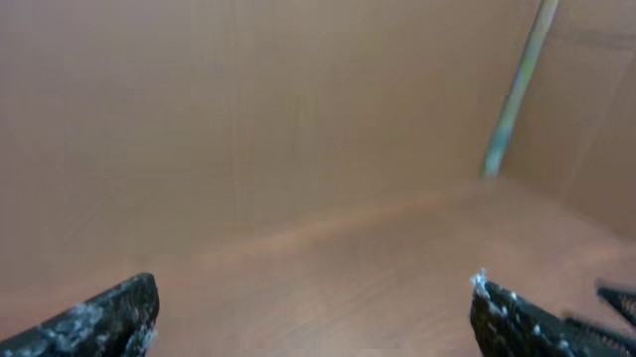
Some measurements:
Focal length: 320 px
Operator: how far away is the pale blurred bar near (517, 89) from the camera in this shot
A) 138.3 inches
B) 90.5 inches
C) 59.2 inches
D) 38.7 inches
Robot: D)
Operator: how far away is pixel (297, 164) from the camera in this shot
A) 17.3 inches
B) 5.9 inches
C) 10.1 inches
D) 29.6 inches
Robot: D)
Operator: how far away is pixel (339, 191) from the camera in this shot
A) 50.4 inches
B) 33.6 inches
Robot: B)
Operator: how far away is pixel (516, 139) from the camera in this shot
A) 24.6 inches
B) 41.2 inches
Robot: B)
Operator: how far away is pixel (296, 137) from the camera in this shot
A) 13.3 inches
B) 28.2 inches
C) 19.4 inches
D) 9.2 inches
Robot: B)
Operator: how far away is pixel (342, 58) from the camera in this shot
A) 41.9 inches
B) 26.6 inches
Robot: B)
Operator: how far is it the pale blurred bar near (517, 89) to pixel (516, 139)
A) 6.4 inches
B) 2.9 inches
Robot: A)
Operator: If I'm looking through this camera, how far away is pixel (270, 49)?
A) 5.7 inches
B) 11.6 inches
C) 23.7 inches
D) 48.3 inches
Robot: C)
